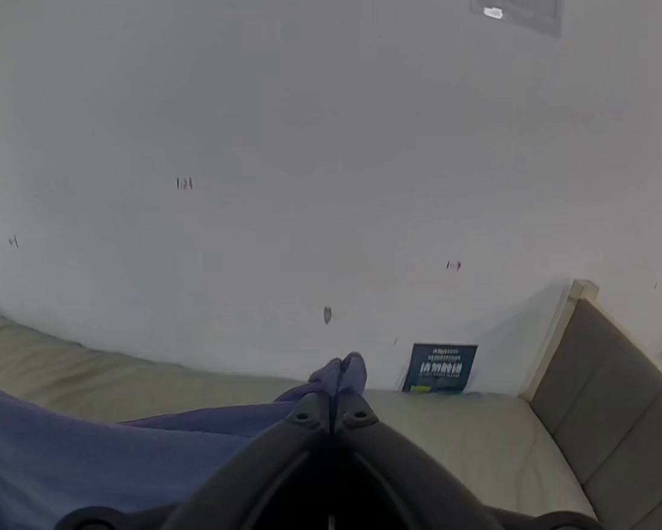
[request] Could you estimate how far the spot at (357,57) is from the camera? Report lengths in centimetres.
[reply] 58.4 centimetres
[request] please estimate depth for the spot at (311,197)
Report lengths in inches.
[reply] 27.4 inches
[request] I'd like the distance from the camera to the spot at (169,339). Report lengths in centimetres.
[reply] 84.3 centimetres
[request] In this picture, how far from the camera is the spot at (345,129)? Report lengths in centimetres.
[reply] 64.1 centimetres
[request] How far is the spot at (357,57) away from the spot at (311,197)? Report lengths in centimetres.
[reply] 29.8 centimetres
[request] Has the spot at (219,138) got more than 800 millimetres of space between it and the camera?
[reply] Nope
